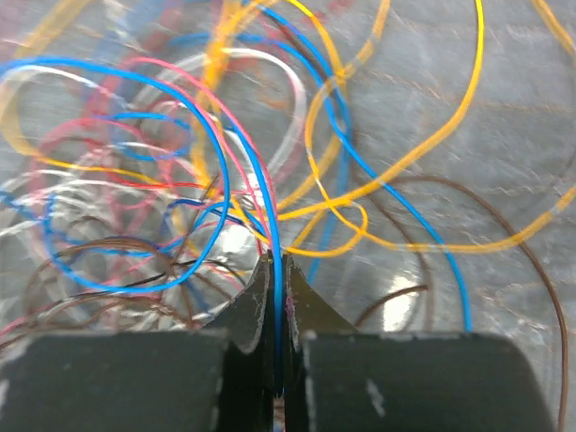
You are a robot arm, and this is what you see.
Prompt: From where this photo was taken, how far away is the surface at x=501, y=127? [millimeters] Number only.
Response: 157

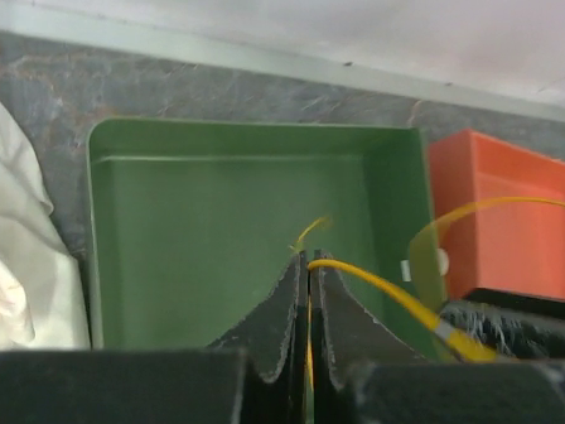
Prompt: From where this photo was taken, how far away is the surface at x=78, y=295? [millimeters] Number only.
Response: 260

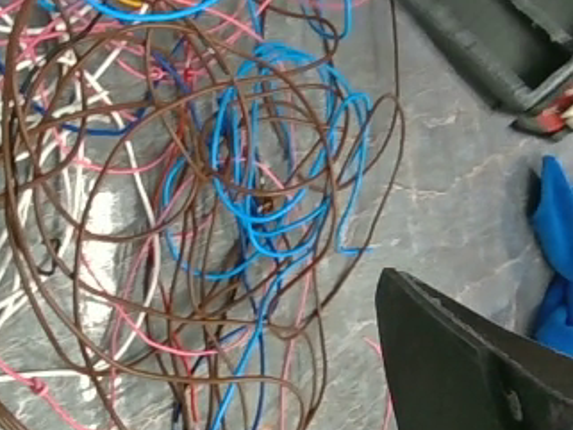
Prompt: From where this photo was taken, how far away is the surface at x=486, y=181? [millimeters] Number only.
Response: 463

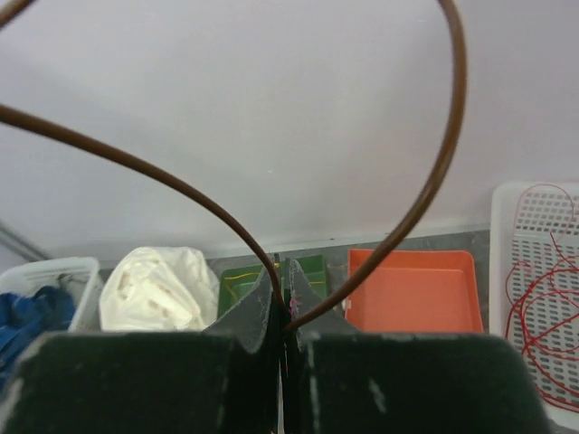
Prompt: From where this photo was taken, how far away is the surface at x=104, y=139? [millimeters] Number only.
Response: 545

